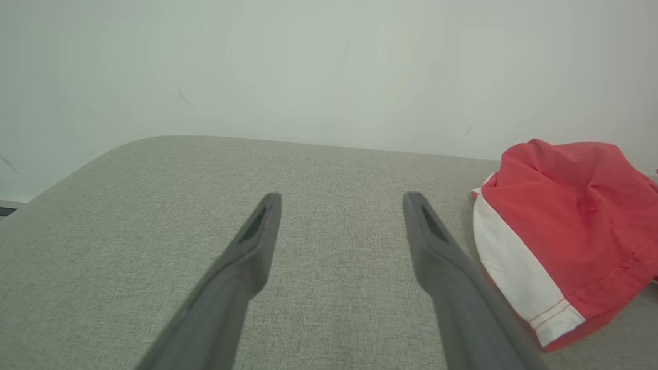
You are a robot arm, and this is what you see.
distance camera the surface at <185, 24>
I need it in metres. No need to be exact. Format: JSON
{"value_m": 0.55}

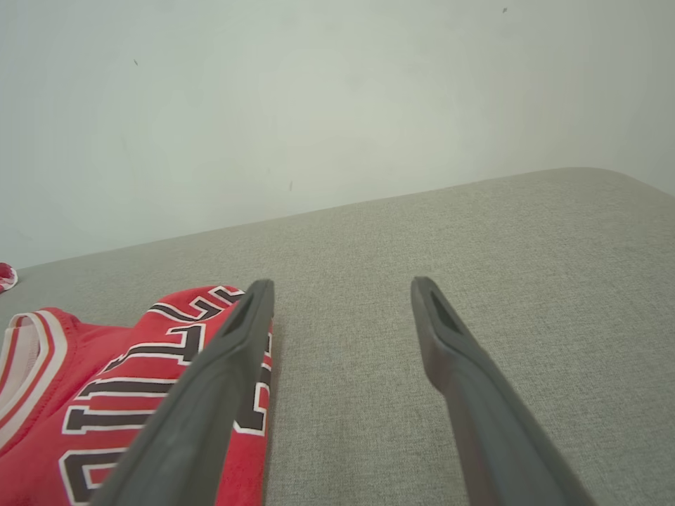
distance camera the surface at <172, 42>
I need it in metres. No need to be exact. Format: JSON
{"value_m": 0.55}

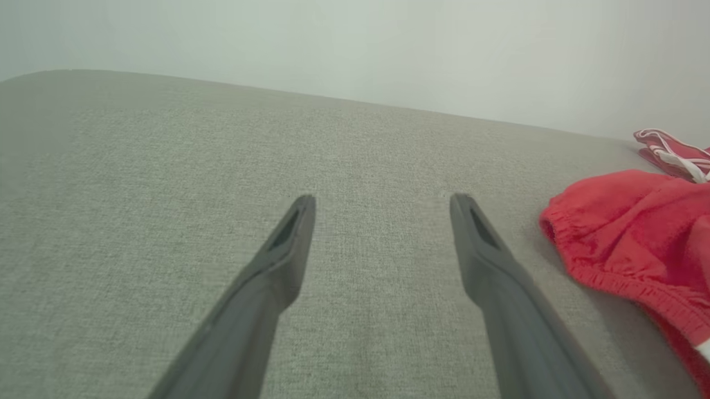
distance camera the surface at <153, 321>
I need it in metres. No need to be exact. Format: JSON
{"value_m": 0.17}

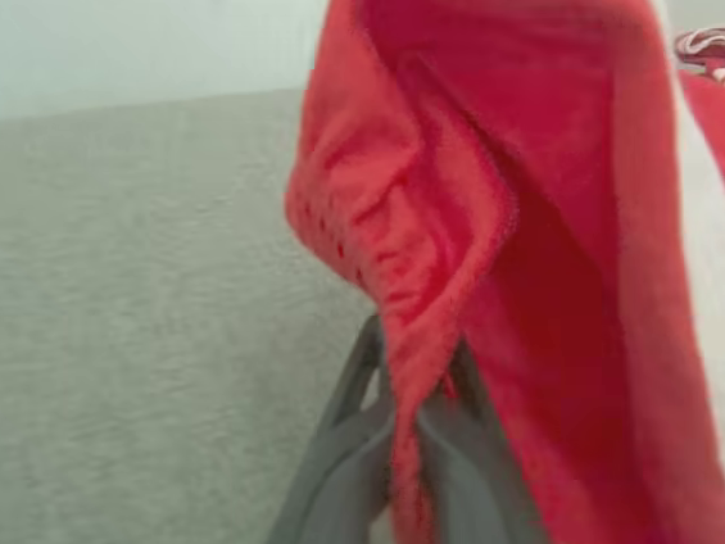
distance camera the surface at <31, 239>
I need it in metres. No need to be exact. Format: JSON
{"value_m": 0.21}

